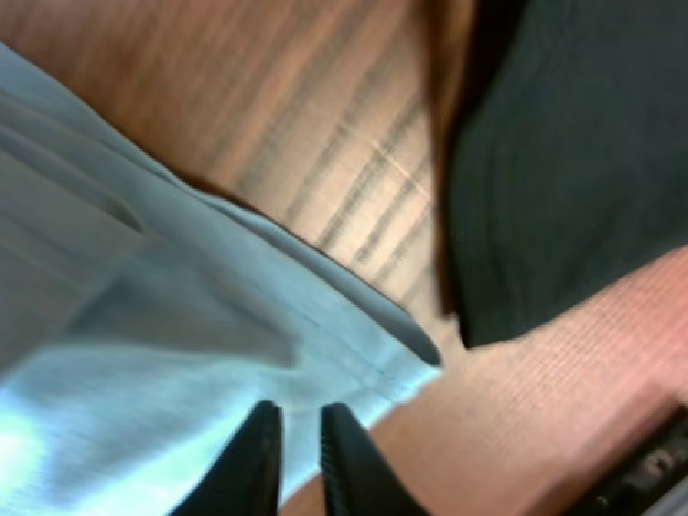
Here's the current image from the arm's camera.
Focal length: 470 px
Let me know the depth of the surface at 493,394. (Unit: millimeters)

Approximately 155 millimeters.

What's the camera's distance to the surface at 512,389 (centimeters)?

Looks like 15.7 centimeters.

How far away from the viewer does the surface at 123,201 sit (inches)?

It's roughly 3.4 inches from the lens.

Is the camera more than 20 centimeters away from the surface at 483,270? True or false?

False

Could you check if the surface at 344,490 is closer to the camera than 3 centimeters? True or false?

False

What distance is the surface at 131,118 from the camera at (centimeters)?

I'd estimate 8.2 centimeters.

